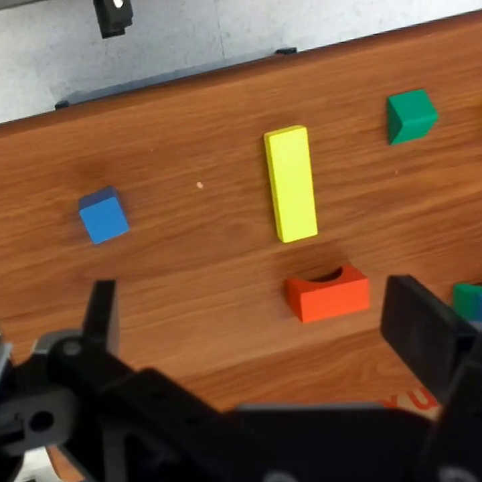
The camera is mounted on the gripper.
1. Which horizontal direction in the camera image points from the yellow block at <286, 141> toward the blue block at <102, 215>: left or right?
Left.
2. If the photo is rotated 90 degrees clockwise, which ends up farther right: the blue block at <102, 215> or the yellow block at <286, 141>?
The yellow block.
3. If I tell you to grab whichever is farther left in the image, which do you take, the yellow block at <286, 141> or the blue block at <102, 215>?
The blue block.
